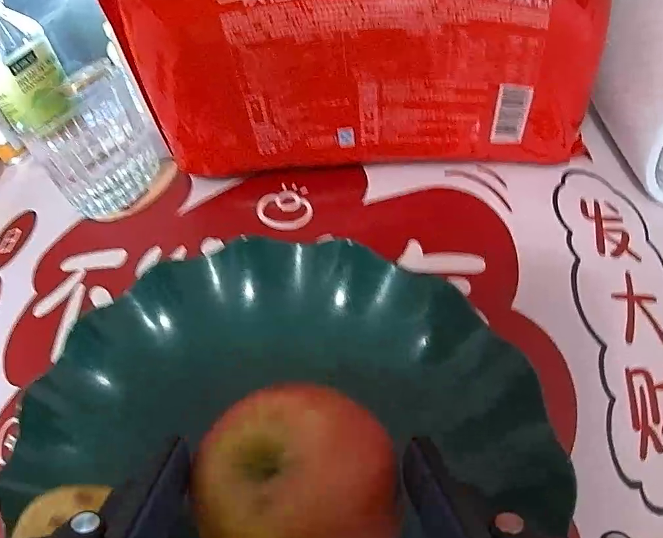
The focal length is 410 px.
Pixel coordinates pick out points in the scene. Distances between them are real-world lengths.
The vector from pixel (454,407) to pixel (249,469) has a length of 8.4 cm.
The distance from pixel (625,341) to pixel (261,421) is 18.6 cm.
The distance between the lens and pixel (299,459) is 9.1 cm.
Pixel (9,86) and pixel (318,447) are 38.8 cm apart.
